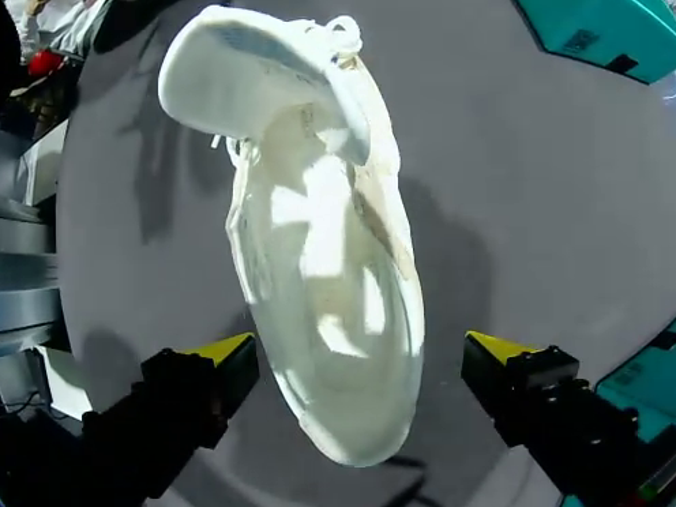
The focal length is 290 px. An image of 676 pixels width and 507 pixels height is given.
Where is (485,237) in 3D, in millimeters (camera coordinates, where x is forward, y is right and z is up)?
(213, 120, 12)

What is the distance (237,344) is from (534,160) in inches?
10.72

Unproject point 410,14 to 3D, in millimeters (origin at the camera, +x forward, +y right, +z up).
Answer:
(215, 70, 245)

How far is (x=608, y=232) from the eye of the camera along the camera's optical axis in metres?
0.21

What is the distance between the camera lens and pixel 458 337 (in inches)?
8.40

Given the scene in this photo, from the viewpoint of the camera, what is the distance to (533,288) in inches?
8.31

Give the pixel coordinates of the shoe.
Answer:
(320, 236)

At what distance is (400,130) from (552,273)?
0.620 ft

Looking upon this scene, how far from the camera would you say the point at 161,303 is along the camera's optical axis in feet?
0.72

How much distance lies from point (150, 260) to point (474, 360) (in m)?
0.26

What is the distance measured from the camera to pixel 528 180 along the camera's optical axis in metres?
0.21

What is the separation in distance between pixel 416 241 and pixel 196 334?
197mm

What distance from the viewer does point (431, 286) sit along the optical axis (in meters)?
0.21

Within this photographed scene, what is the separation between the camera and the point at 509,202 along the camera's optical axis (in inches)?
8.36

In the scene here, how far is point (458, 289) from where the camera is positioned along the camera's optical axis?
214 millimetres
